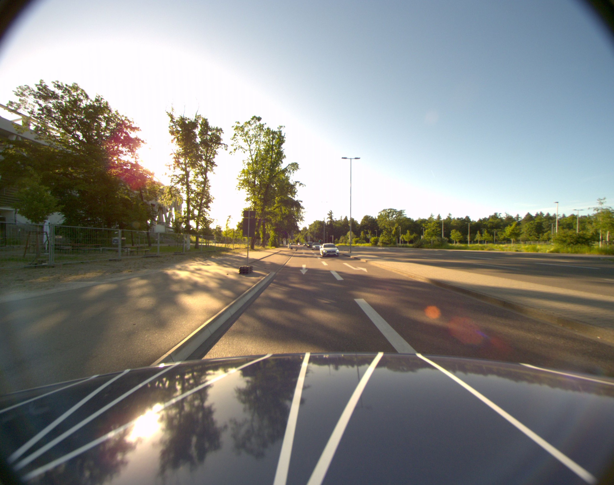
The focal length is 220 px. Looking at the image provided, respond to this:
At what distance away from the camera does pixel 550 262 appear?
1493 cm

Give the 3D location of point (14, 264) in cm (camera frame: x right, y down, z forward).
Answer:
(-1591, 106, 1166)

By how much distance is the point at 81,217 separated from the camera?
22.8 m

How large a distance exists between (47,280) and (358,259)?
56.6ft

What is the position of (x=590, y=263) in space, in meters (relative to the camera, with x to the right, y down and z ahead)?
(17.64, 1.16, 13.46)

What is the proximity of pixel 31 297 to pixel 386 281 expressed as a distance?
35.7 feet

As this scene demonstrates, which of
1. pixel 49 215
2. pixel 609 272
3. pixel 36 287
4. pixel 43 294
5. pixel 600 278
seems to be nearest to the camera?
pixel 43 294

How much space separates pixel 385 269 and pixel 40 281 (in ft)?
47.4

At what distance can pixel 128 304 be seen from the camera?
210 inches

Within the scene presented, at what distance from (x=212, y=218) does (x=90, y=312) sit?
27.2 metres

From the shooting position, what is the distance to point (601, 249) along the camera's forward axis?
1863 centimetres

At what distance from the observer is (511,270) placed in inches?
428

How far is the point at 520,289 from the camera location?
6.22 meters

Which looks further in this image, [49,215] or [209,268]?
[49,215]

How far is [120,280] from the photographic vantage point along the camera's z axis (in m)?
8.38

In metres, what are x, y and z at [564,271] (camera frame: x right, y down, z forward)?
(12.15, 1.27, 10.21)

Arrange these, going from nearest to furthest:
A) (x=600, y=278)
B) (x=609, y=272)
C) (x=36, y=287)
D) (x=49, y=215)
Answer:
(x=36, y=287) < (x=600, y=278) < (x=609, y=272) < (x=49, y=215)

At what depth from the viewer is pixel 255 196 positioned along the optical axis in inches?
1317

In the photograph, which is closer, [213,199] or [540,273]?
[540,273]

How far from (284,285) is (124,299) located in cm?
498

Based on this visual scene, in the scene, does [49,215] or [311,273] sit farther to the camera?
[49,215]

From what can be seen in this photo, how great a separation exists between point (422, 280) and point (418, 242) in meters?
42.4

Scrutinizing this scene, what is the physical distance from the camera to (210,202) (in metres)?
33.8
